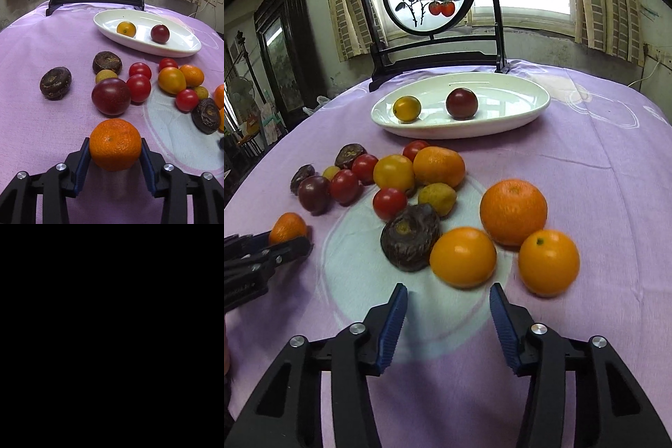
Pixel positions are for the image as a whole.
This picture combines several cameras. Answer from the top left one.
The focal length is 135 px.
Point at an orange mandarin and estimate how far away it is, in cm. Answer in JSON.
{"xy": [115, 144], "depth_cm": 9.6}
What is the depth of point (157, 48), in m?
0.19
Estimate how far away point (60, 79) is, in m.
0.14
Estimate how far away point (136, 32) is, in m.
0.28
